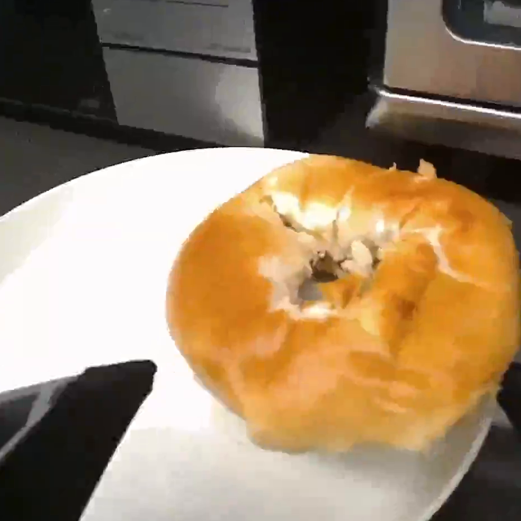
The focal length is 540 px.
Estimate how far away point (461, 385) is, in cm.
11.1
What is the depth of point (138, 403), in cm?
10.4
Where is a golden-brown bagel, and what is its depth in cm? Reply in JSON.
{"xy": [388, 351], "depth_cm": 11.2}
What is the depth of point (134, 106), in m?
0.258
